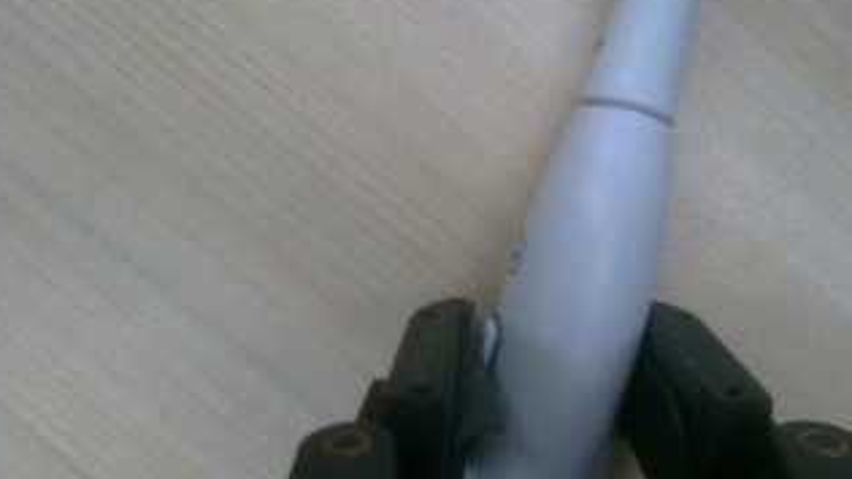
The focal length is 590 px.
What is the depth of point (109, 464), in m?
0.124
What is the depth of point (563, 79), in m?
0.109
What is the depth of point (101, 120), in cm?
11.3
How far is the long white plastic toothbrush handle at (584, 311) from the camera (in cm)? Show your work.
Physical span: about 2.1 cm
Edges: (504, 290), (643, 328)
Apparent span = sqrt((643 - 504)^2 + (328 - 290)^2) = 144 px
Depth = focal length * physical span / apparent span = 590 * 2.1 / 144 = 8.6 cm
